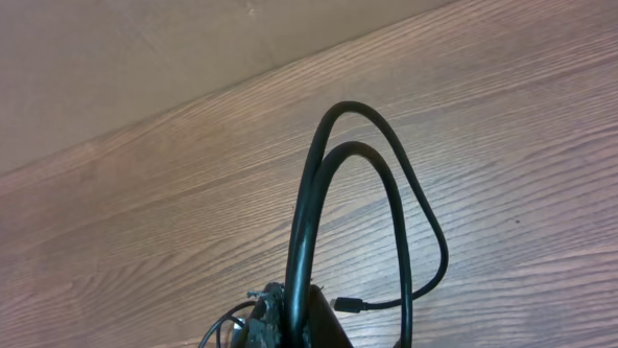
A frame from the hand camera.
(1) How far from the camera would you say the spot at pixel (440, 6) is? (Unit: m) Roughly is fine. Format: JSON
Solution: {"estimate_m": 0.51}
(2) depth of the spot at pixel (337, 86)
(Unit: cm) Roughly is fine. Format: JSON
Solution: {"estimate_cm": 51}
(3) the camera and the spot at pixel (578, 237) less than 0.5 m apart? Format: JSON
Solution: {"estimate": true}
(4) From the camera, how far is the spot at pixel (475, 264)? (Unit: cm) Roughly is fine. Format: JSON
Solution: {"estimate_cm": 38}
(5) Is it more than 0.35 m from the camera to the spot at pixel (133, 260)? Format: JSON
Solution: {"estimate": true}
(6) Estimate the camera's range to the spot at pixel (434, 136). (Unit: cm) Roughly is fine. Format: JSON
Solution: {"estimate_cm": 44}
